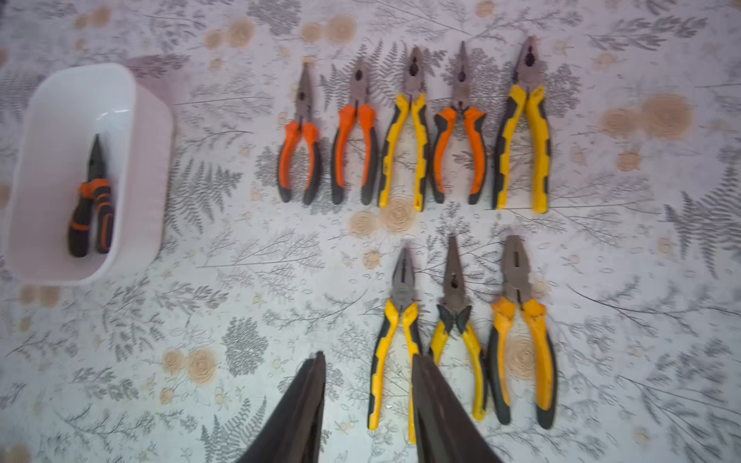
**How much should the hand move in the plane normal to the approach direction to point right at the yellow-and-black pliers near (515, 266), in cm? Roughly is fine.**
14 cm to the right and 6 cm down

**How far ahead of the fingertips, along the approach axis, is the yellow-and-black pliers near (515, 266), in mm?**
147 mm

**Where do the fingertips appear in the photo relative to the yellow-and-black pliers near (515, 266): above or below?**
below

